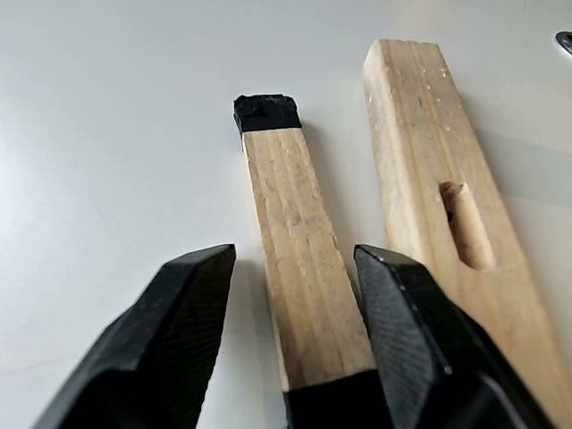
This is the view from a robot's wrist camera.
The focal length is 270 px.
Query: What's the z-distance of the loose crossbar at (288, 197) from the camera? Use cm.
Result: 10.1 cm
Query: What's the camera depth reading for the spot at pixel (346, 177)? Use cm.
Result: 12.1 cm
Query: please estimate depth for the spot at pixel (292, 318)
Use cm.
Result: 8.2 cm
